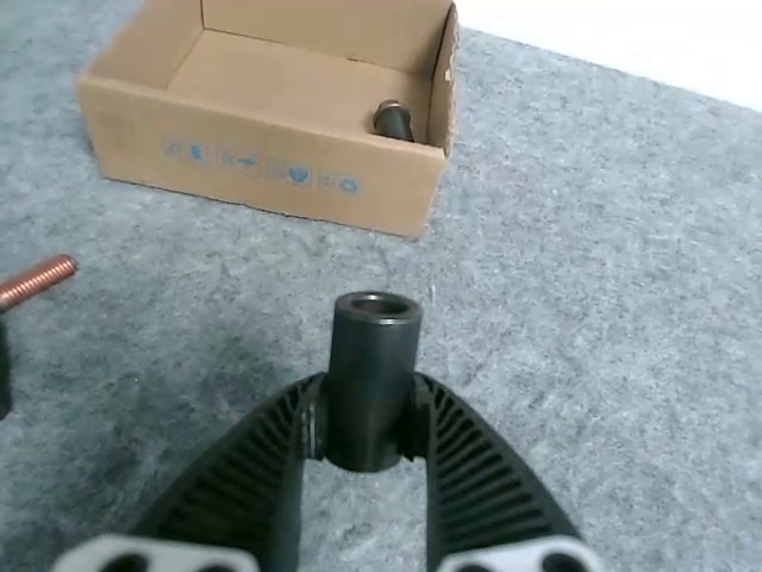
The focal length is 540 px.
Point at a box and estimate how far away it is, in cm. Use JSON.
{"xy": [239, 156], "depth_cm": 22.8}
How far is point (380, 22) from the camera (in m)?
0.32
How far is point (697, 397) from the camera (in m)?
0.23
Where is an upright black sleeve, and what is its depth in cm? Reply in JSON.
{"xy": [375, 359], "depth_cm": 11.6}
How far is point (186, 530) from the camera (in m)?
0.08
